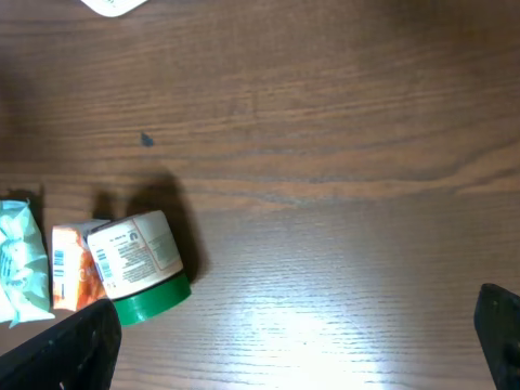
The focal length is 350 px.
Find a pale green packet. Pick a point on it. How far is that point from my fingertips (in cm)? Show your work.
Where the fingertips would meet: pixel (287, 322), depth ≈ 9.5 cm
Pale green packet: pixel (5, 244), depth ≈ 34.6 cm
Ahead = object depth - fingertip depth = 34.6 - 9.5 = 25.1 cm
Right of the fingertips ≈ -28.0 cm
Down from the fingertips ≈ 1.6 cm
Distance = √(ahead² + right² + down²) = √(25.1² + (-28.0)² + 1.6²) = 37.6 cm
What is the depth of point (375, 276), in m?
0.31
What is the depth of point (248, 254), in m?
0.33
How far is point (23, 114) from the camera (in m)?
0.36
